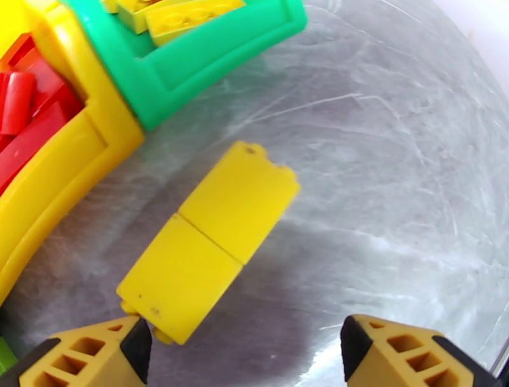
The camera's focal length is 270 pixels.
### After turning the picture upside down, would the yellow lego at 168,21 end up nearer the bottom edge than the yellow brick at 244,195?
yes

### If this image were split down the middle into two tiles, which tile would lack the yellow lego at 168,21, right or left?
right

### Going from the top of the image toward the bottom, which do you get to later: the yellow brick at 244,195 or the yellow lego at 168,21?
the yellow brick

